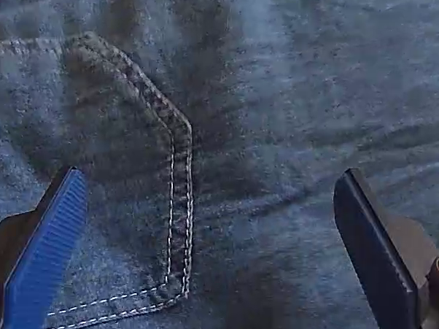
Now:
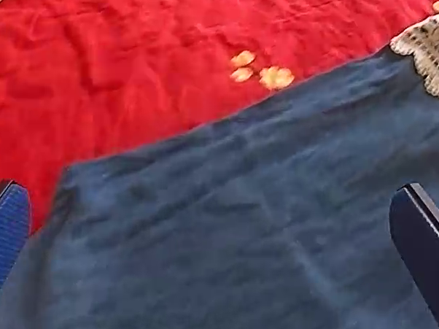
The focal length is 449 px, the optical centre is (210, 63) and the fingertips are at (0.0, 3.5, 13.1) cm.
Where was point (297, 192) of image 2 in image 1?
out of view
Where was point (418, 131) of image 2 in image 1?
out of view
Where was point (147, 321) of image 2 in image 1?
[331, 3]
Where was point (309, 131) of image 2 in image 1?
out of view
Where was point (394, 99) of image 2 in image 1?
out of view
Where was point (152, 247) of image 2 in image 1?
out of view
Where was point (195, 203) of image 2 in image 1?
out of view
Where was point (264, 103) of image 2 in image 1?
out of view
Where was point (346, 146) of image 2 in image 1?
out of view
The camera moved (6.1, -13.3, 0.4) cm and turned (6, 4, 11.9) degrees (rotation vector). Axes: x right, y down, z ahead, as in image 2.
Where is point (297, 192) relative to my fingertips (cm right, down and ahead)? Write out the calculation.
Match in image 1: out of view, so can't triangulate
Estimated depth ≈ 22.8 cm
Right of the camera ≈ 4.6 cm
Down from the camera ≈ 6.8 cm
From the fingertips = (right, down, depth) − fingertips = (4.6, 6.8, 22.8) − (0.0, 3.5, 13.1) = (4.6, 3.3, 9.7) cm
Is that point where the fingertips would close? no
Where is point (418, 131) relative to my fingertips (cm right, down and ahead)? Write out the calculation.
Match in image 1: out of view, so can't triangulate
Estimated depth ≈ 25.0 cm
Right of the camera ≈ 12.6 cm
Down from the camera ≈ 4.1 cm
From the fingertips = (right, down, depth) − fingertips = (12.6, 4.1, 25.0) − (0.0, 3.5, 13.1) = (12.6, 0.6, 11.9) cm
Is that point where the fingertips would close? no
